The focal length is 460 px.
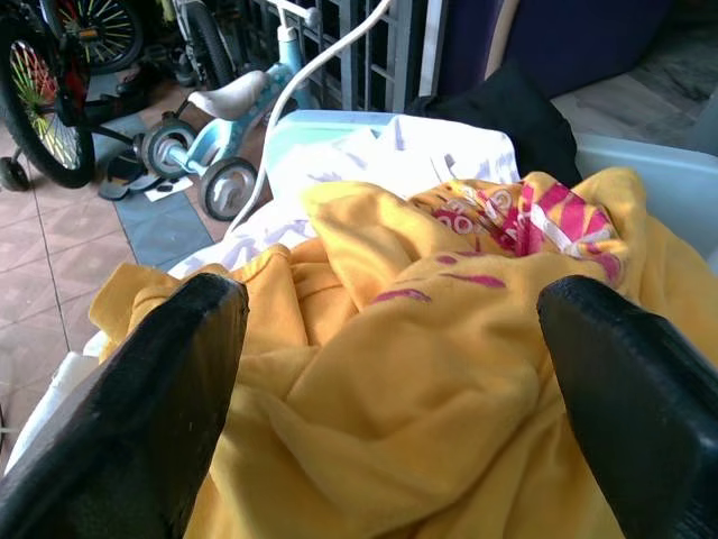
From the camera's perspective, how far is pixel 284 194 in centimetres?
33.4

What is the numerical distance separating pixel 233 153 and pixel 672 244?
1138 millimetres

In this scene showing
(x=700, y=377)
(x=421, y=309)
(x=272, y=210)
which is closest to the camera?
(x=700, y=377)

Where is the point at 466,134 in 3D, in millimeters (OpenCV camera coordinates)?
(73, -92, 324)

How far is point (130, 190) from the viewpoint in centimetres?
127.8

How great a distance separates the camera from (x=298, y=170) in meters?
0.34

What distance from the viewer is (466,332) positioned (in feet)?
0.39

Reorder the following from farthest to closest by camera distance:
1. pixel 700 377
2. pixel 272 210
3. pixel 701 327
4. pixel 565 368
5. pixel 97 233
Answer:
pixel 97 233 → pixel 272 210 → pixel 701 327 → pixel 565 368 → pixel 700 377

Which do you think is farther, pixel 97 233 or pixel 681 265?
pixel 97 233

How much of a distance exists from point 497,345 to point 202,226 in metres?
1.18

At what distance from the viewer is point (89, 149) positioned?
1.32 metres

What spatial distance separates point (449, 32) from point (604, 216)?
115.1cm

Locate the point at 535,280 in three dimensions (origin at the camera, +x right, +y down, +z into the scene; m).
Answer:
(0.049, 0.004, 0.130)

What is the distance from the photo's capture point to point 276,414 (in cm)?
9.9

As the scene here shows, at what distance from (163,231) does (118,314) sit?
110.3cm

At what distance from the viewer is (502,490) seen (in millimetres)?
95

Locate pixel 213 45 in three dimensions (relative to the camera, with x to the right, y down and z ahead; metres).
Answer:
(-0.412, -0.607, 1.266)

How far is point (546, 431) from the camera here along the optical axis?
0.341 feet

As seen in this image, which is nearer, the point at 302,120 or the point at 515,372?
the point at 515,372

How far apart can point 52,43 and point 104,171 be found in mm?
348

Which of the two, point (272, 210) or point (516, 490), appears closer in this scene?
point (516, 490)

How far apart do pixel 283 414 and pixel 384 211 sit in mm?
113

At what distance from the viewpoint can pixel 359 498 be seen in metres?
0.09
